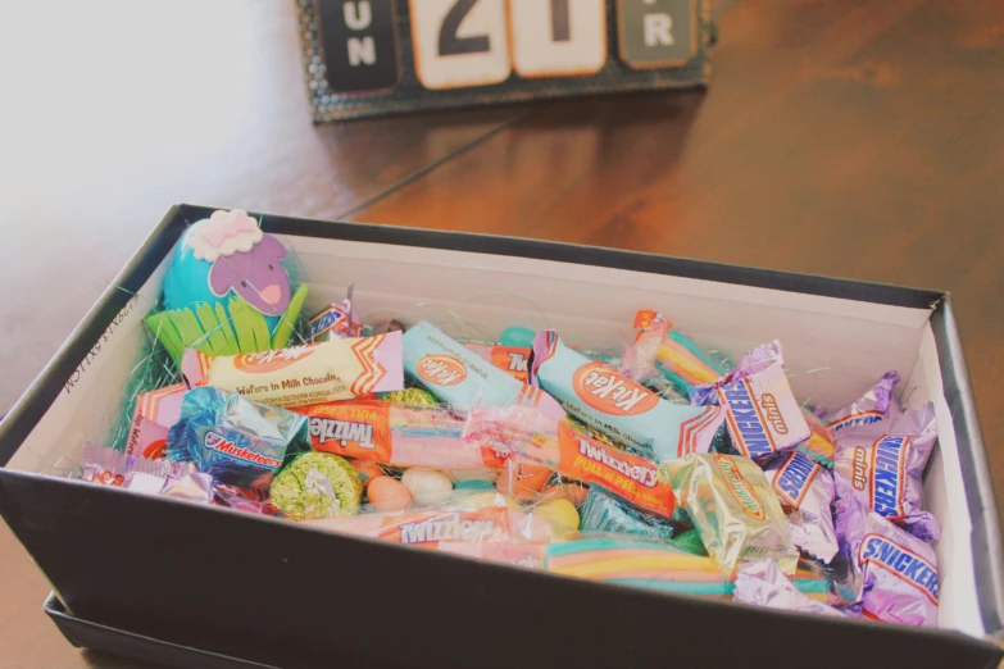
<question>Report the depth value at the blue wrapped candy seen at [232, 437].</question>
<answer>51.8 centimeters</answer>
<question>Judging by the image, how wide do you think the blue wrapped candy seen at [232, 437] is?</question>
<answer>3.4 centimeters</answer>
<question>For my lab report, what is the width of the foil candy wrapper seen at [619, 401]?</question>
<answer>2.3 centimeters</answer>
